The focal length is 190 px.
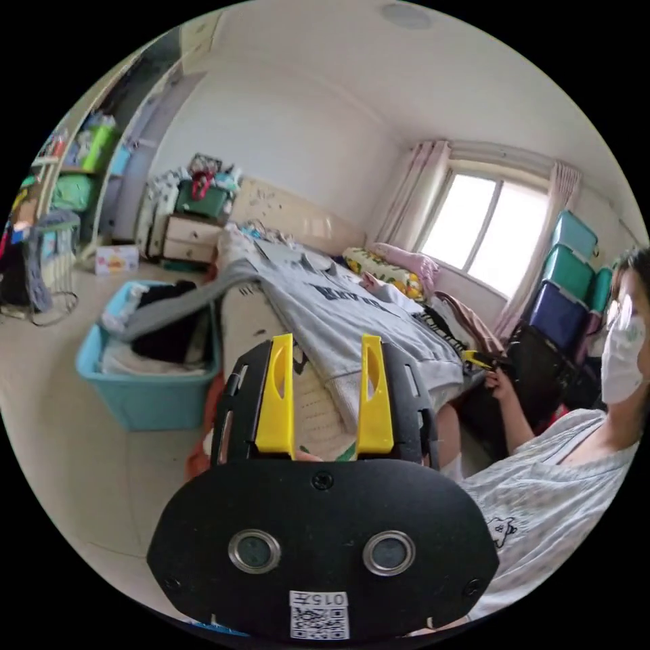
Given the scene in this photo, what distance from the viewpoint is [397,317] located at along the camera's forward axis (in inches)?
30.27

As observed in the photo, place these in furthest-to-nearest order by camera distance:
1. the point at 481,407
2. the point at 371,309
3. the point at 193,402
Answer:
the point at 481,407
the point at 371,309
the point at 193,402

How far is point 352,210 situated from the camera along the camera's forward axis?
305.0cm

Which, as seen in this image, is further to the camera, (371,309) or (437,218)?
(437,218)

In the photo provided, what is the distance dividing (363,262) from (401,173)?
2204 mm

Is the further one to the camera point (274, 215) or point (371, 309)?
point (274, 215)

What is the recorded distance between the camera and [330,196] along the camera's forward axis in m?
2.741

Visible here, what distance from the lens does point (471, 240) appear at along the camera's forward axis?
210.8 cm

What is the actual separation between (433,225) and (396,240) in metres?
0.698

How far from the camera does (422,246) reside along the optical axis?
2725mm

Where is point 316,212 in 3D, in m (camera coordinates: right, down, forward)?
(-0.168, -1.928, 2.757)

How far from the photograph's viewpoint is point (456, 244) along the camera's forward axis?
2.308 meters

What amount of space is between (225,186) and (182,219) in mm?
679

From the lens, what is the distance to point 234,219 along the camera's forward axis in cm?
216.7

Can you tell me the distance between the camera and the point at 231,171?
5.679ft

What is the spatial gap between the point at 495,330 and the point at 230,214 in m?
3.633

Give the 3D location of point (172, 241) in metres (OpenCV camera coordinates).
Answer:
(-1.650, -0.960, 1.499)

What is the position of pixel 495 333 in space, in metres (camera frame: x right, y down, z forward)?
(1.916, 0.028, 1.649)

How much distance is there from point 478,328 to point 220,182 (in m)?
2.845

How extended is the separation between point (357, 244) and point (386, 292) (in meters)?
2.595

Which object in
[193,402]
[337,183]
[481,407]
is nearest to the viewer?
[193,402]

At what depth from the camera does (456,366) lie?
2.073 ft

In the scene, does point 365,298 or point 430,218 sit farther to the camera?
point 430,218
